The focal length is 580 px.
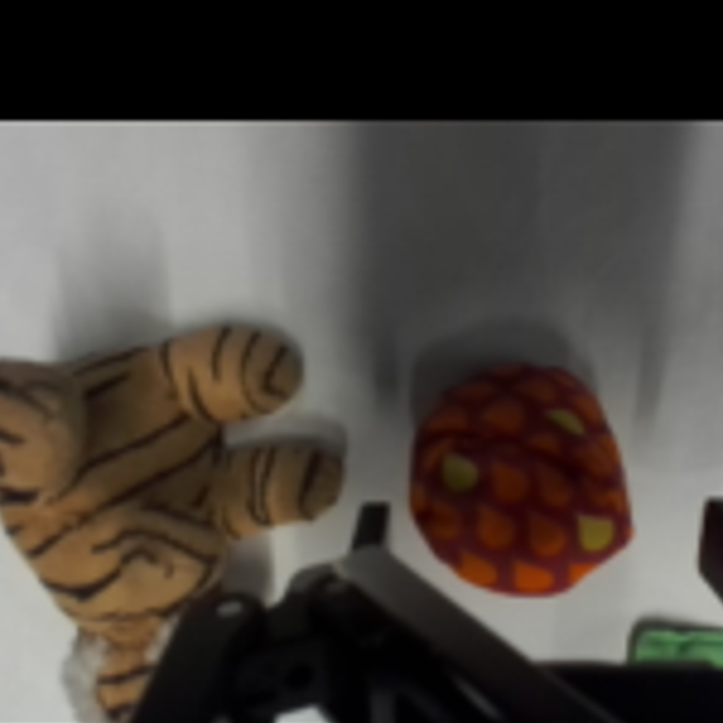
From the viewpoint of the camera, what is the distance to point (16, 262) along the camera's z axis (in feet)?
0.67

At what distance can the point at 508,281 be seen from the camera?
192 millimetres

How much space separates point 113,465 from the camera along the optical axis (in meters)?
0.17

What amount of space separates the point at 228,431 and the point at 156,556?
67 millimetres

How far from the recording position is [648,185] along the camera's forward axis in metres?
0.18

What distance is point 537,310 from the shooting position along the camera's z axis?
193mm

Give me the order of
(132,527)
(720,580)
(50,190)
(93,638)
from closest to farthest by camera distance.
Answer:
(720,580), (132,527), (93,638), (50,190)

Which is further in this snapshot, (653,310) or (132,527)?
(653,310)

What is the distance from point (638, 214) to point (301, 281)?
0.11 metres

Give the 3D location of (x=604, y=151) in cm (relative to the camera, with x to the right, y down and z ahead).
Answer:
(7.6, -6.5, 18.3)

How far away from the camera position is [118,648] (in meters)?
0.17

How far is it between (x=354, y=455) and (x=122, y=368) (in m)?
0.08

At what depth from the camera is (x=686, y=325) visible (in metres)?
0.19

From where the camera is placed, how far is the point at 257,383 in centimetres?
18.2

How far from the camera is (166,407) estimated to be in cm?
18.6

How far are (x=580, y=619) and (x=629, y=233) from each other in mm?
145

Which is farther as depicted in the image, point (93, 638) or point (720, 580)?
point (93, 638)

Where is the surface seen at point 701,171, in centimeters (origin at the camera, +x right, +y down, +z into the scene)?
(10.7, -6.0, 18.1)

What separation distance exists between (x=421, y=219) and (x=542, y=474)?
9.0 cm

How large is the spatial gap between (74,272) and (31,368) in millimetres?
72

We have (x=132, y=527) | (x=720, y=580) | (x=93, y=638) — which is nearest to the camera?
(x=720, y=580)

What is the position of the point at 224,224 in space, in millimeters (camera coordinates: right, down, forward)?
(-42, -43, 197)

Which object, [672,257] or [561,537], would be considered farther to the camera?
[672,257]
